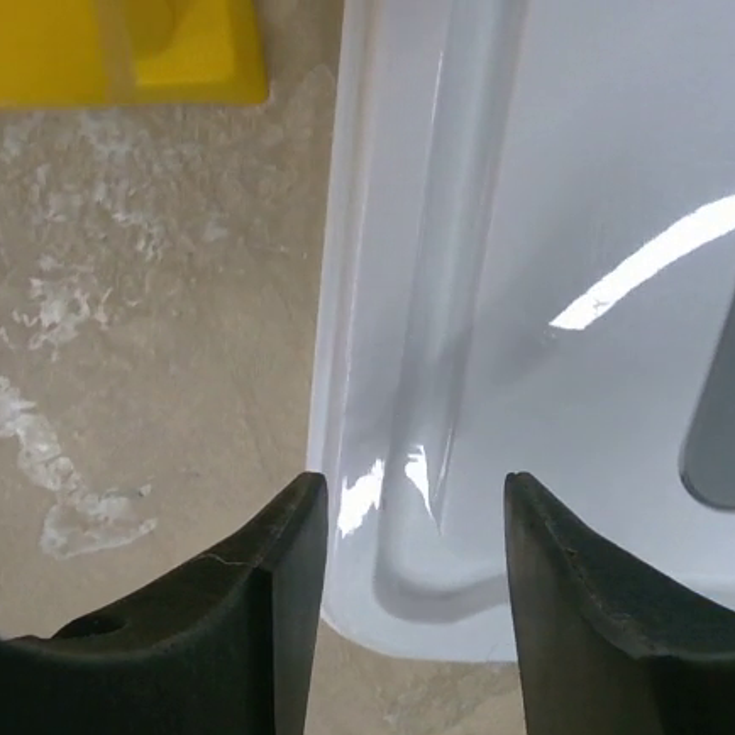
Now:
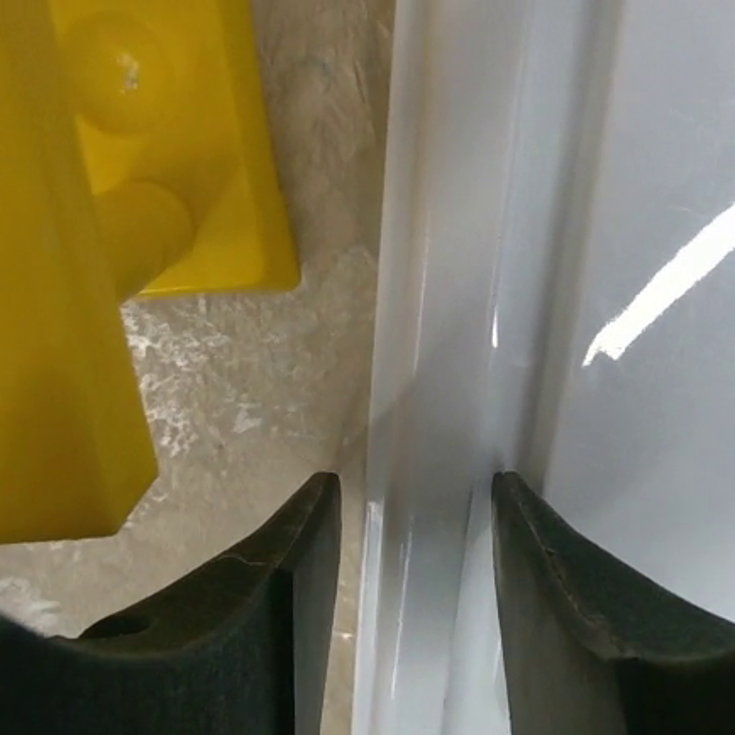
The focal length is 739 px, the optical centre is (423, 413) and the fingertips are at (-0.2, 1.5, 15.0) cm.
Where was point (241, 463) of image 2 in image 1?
[209, 271]
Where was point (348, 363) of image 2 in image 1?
[308, 178]
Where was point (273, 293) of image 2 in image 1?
[243, 106]
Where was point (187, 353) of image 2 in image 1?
[163, 160]
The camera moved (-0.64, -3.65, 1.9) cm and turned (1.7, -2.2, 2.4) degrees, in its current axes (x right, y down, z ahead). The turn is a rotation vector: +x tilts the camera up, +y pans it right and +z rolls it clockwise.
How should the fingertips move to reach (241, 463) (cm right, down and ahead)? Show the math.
Same point in image 1: (209, 271)
Lens distortion: small
Without the rotation = (209, 271) rotated by (-1.7, 2.2, -2.4) degrees = (235, 303)
Parallax in y = 303 − 463 = -160 px
Pixels from centre = 303 − 413 = -110 px
Depth = (focal length × move down − pixels from centre × move ahead) ÷ parallax = (739 × (-3.65) − (-110) × 1.9) ÷ (-160) = (-2697.35 − (-209)) ÷ (-160) = -2488.35 ÷ (-160) = 15.6 cm
Right of the camera = (x − centre x) × depth ÷ focal length = (241 − 423) × 15.6 ÷ 739 = -3.8 cm
Down from the camera = (y − centre y) × depth ÷ focal length = (463 − 413) × 15.6 ÷ 739 = 1.1 cm
From the fingertips = (right, down, depth) − fingertips = (-3.8, 1.1, 15.6) − (-0.2, 1.5, 15.0) = (-3.6, -0.4, 0.6) cm
Between the fingers? maybe
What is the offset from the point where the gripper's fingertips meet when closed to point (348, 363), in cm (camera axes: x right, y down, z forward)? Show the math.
Same point in image 1: (308, 178)
Lens distortion: small
Without the rotation = (308, 178) rotated by (-1.7, 2.2, -2.4) degrees = (329, 207)
Parallax in y = 207 − 363 = -156 px
Pixels from centre = 207 − 413 = -206 px
Depth = (focal length × move down − pixels from centre × move ahead) ÷ parallax = (739 × (-3.65) − (-206) × 1.9) ÷ (-156) = (-2697.35 − (-391.4)) ÷ (-156) = -2305.95 ÷ (-156) = 14.8 cm
Right of the camera = (x − centre x) × depth ÷ focal length = (348 − 423) × 14.8 ÷ 739 = -1.5 cm
Down from the camera = (y − centre y) × depth ÷ focal length = (363 − 413) × 14.8 ÷ 739 = -1.0 cm
From the fingertips = (right, down, depth) − fingertips = (-1.5, -1.0, 14.8) − (-0.2, 1.5, 15.0) = (-1.3, -2.5, -0.2) cm
Between the fingers? no
